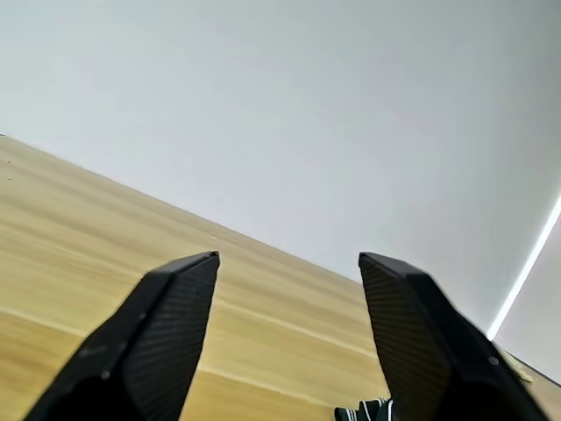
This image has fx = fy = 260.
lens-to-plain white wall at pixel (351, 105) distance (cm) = 55.7
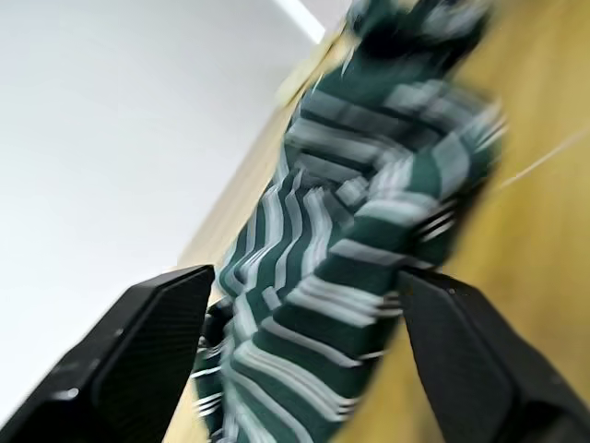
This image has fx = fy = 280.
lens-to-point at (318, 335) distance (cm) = 11.5
